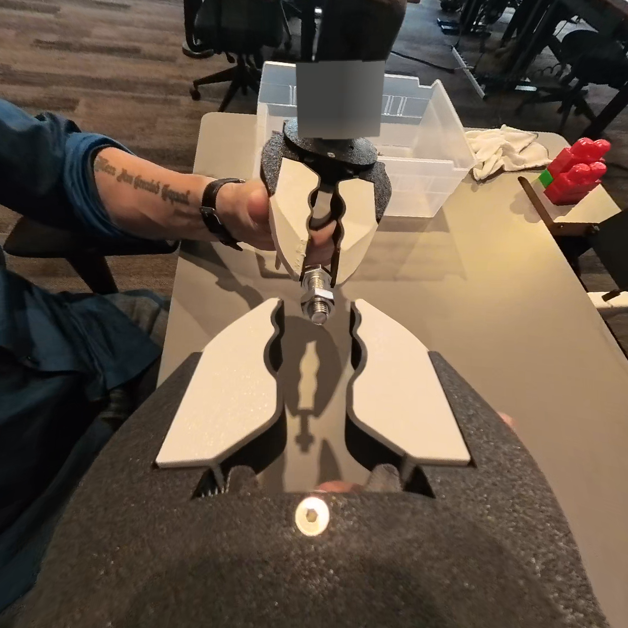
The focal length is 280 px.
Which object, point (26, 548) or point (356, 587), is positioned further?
point (26, 548)

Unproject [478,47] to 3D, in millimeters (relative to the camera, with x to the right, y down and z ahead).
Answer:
(1674, -2684, 2816)

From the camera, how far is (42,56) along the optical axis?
208.1 centimetres

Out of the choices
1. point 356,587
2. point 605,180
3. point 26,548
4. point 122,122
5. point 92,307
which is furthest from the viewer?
point 605,180

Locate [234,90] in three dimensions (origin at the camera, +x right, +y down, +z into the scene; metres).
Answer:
(-0.505, -1.451, 1.854)

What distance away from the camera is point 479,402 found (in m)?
0.07

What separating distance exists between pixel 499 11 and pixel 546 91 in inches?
54.15

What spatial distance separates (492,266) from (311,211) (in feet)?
1.19

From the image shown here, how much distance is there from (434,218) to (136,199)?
423 mm

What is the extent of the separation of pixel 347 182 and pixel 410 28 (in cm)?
412.9

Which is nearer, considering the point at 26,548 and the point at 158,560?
the point at 158,560

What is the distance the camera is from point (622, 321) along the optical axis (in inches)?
52.79

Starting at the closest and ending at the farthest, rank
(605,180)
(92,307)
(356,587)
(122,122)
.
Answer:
(356,587)
(92,307)
(122,122)
(605,180)

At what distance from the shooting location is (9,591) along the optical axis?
0.29 m

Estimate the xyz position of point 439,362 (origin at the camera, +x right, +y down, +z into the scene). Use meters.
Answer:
(0.041, 0.016, 0.088)

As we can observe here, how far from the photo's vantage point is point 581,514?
266mm

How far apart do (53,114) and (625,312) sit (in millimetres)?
847

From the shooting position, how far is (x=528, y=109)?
2.32m

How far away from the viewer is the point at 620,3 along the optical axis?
1349 mm

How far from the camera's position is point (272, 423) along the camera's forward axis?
0.231 ft

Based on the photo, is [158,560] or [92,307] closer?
[158,560]

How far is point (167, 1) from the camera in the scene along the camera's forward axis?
2.73m

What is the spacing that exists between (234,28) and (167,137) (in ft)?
2.29
